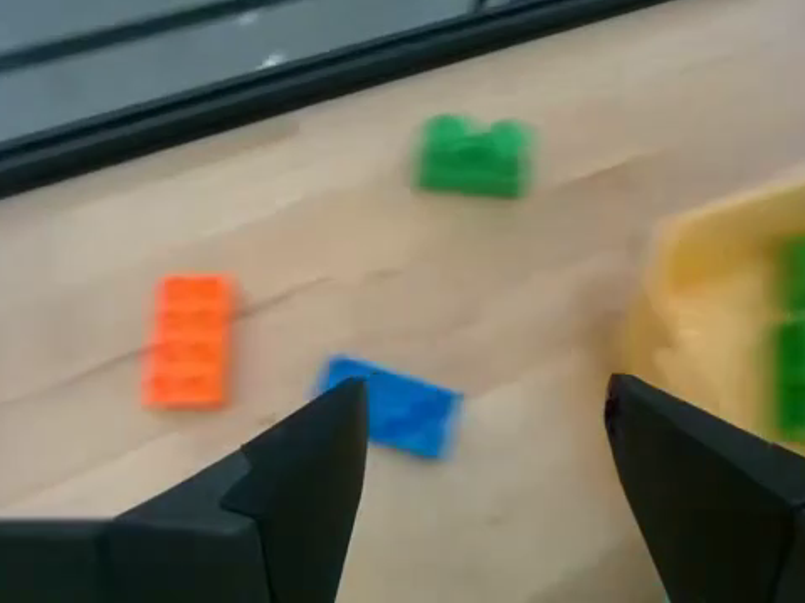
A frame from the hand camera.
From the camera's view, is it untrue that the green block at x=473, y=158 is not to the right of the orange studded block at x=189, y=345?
Yes.
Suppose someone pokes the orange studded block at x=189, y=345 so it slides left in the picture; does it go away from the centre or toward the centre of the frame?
Away from the centre.
